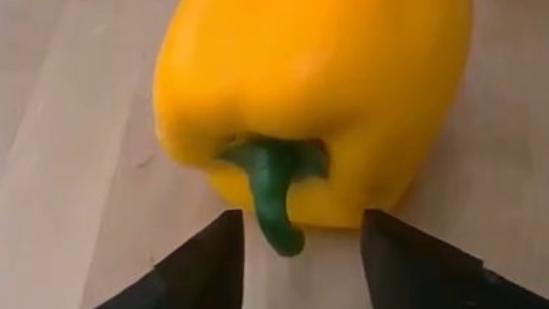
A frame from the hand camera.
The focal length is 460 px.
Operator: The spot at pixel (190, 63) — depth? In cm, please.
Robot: I'd estimate 10 centimetres.
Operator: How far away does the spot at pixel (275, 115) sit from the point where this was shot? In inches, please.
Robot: I'd estimate 4 inches.
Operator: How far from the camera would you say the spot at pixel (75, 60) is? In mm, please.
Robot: Its depth is about 191 millimetres.
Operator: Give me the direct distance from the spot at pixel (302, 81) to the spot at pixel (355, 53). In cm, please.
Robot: I'd say 1 centimetre.
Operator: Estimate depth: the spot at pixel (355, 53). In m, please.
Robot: I'd say 0.09 metres.
